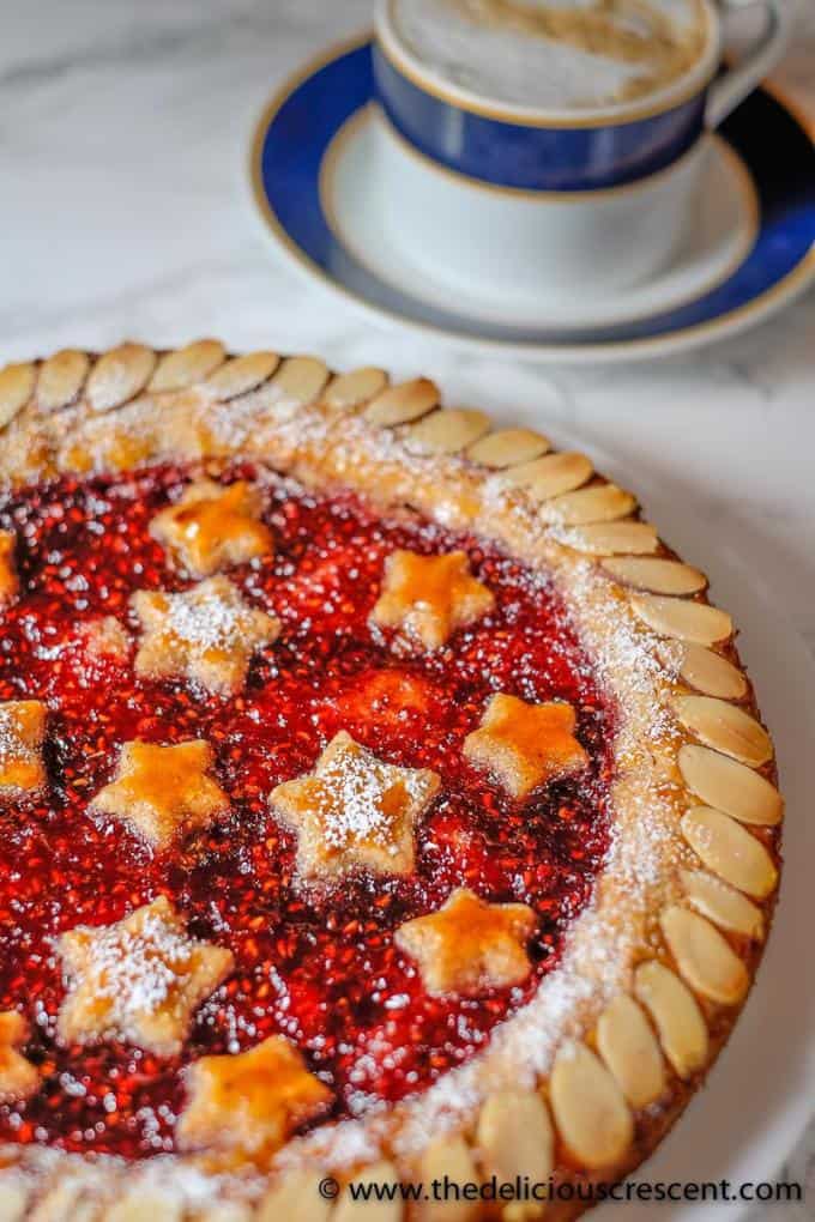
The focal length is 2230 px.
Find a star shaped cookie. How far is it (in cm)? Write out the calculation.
Pixel: (137, 980)
Edges: (60, 1006), (230, 951)
Size in pixels = √((230 − 60)² + (1006 − 951)²) = 179 px
Actual size ≈ 3.3 cm
Depth = focal length × actual size / size in pixels = 2230 × 3.3 / 179 = 41.1 cm
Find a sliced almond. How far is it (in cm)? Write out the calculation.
Pixel: (589, 1108)
Edges: (568, 1045), (610, 1166)
Size in pixels = √((610 − 568)² + (1166 − 1045)²) = 128 px
Actual size ≈ 2.2 cm
Depth = focal length × actual size / size in pixels = 2230 × 2.2 / 128 = 38.3 cm
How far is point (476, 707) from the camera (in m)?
0.455
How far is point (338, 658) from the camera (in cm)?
46.4
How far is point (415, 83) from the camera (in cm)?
55.1
